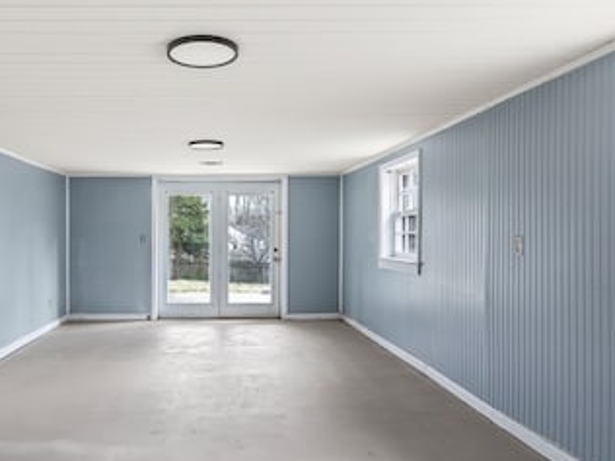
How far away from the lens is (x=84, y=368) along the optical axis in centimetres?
454

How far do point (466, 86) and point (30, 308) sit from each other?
500cm

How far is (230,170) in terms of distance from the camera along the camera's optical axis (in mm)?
7068

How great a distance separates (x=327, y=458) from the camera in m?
2.91

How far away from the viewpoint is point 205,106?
3.56 m

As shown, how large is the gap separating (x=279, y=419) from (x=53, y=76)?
2524 mm

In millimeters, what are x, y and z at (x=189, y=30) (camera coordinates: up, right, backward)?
(857, -516, -2255)

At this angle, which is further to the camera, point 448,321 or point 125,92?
point 448,321

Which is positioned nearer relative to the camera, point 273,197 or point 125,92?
point 125,92

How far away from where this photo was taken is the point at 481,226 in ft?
13.0

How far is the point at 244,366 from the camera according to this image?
4869 millimetres

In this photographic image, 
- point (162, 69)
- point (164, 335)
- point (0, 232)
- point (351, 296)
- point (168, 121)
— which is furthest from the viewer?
point (351, 296)

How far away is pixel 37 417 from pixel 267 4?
9.56ft

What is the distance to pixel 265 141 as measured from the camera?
499 centimetres

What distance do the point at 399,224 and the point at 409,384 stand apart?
1942mm

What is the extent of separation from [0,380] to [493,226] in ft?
13.0

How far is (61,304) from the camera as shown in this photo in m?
6.89

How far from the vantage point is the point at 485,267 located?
3.90 meters

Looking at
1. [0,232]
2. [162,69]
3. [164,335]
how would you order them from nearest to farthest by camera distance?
[162,69], [0,232], [164,335]

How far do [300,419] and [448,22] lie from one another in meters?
2.47

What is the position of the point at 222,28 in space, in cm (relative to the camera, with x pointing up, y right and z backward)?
(85, -37, -225)

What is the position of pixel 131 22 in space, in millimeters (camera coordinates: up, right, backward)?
(853, -730, -2117)
